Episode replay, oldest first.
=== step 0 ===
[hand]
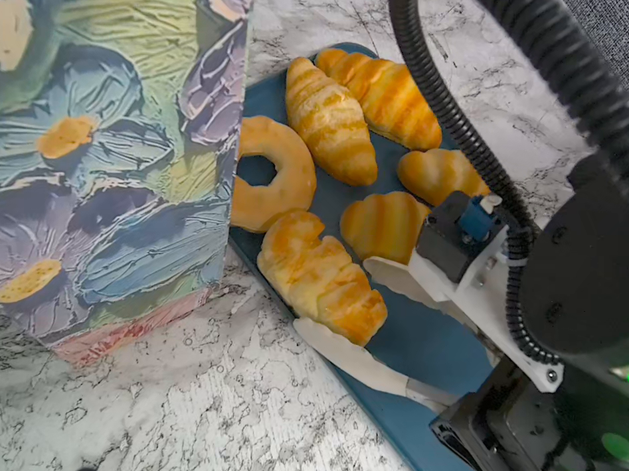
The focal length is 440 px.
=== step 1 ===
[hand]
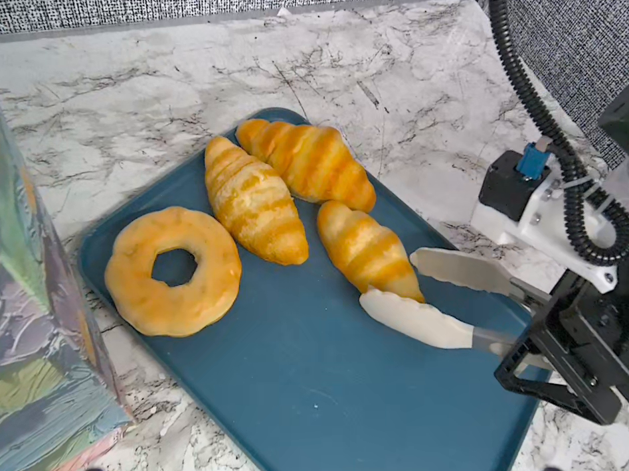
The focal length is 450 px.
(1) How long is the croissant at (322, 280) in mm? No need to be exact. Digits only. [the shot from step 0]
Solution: 110
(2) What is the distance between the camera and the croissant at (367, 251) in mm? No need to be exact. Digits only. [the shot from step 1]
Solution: 390
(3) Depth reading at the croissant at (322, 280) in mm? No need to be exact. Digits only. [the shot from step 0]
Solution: 333
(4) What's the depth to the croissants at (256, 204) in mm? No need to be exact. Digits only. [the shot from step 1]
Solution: 380
